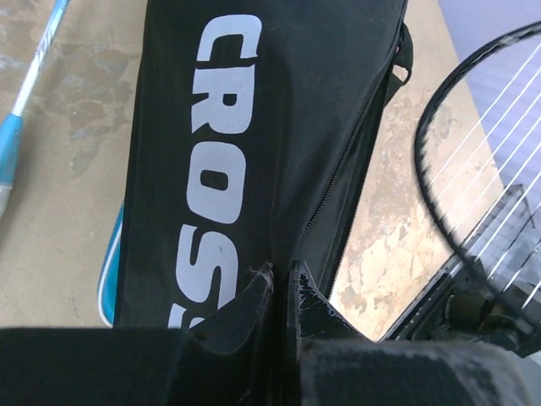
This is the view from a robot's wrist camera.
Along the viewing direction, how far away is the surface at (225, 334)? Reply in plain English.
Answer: Seen from the camera, the surface at (225, 334) lies at a depth of 76 millimetres.
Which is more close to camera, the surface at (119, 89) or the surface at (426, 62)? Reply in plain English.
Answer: In the comparison between the surface at (119, 89) and the surface at (426, 62), the closer to the camera is the surface at (119, 89).
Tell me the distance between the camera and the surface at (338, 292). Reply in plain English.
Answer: Measured from the camera, the surface at (338, 292) is 448 millimetres away.
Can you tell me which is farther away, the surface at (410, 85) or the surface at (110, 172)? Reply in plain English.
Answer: Seen from the camera, of the surface at (410, 85) and the surface at (110, 172) the further one is the surface at (410, 85).
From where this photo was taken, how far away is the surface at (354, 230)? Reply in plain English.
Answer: The surface at (354, 230) is at a depth of 460 millimetres.
